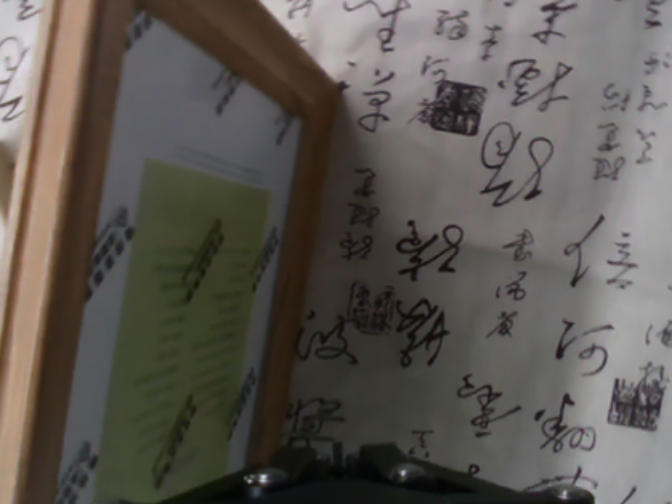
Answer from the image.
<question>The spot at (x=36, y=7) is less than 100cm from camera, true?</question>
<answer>Yes</answer>
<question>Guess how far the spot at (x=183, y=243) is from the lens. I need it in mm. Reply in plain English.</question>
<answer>The range from the camera to the spot at (x=183, y=243) is 292mm.</answer>
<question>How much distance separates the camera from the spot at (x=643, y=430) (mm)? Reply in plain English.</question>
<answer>Relative to the camera, the spot at (x=643, y=430) sits at a depth of 449mm.</answer>
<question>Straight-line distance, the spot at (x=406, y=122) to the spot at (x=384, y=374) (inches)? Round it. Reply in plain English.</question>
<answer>The 3D distance between the spot at (x=406, y=122) and the spot at (x=384, y=374) comes to 6in.</answer>
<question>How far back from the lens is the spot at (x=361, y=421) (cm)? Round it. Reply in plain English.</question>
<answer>Looking through the camera, the spot at (x=361, y=421) is about 45cm away.</answer>
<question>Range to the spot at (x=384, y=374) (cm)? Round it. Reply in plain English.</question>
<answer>The camera is separated from the spot at (x=384, y=374) by 45cm.</answer>
